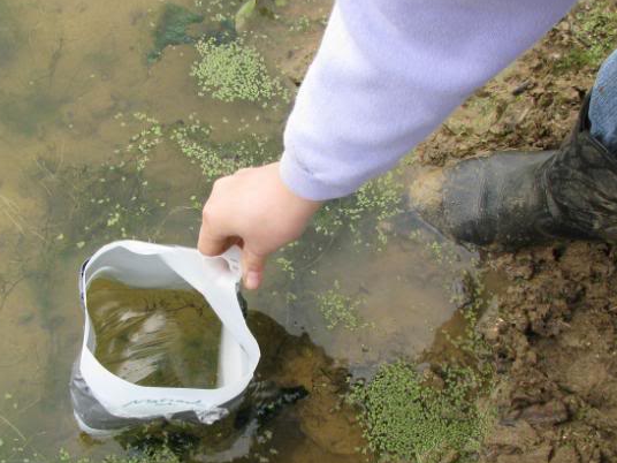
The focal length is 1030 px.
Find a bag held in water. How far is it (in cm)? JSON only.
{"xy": [160, 336], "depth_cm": 105.3}
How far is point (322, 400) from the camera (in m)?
1.063
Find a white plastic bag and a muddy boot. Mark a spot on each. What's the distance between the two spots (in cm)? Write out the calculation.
White plastic bag: pixel (146, 401), depth ≈ 91.1 cm
Muddy boot: pixel (550, 197), depth ≈ 103.4 cm
Difference in the image plane ≈ 43.7 cm
Depth difference = 103.4 − 91.1 = 12.3 cm
Total distance = √(difference in the image plane² + depth difference²) = √(43.7² + 12.3²) = 45.4 cm
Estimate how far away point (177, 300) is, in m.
1.043
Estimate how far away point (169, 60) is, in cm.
118.4
